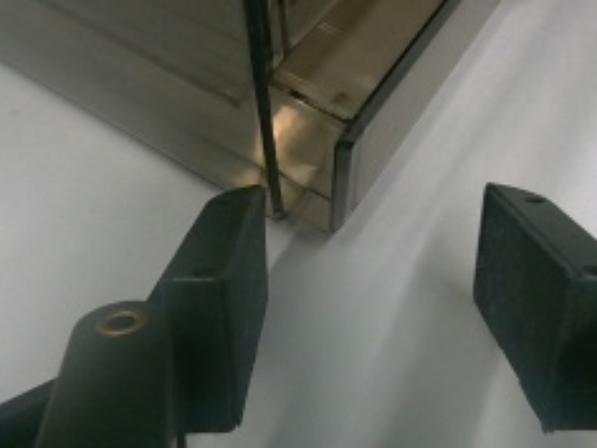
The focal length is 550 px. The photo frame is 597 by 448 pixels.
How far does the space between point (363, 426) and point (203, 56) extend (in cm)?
6.7

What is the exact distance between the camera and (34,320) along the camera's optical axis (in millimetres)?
109

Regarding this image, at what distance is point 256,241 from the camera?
0.300ft

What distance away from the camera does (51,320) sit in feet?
0.36

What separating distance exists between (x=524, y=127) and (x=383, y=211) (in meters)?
0.04

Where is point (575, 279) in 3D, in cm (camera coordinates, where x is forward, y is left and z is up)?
(6.6, -3.5, -0.7)

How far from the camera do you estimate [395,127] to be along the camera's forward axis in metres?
0.10

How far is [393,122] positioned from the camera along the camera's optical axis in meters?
0.10

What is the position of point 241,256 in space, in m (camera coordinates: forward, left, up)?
(0.079, 0.008, -0.005)

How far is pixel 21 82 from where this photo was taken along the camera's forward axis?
13.8 cm

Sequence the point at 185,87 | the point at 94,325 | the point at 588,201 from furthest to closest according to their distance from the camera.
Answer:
the point at 588,201
the point at 185,87
the point at 94,325

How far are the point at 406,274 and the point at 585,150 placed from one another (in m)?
0.05

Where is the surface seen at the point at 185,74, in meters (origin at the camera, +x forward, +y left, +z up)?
(0.089, 0.018, 0.024)

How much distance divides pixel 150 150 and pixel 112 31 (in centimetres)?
3.7

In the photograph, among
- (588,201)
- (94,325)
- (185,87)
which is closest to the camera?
(94,325)

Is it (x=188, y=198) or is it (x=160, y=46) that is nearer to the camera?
(x=160, y=46)

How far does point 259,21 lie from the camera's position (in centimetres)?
6.9

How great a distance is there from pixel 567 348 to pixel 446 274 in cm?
4.1

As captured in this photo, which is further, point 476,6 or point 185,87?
point 476,6

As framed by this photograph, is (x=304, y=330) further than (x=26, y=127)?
No

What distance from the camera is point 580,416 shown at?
0.07 meters

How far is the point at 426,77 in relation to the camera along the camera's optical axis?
10.6cm

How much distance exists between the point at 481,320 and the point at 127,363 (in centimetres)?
6.9
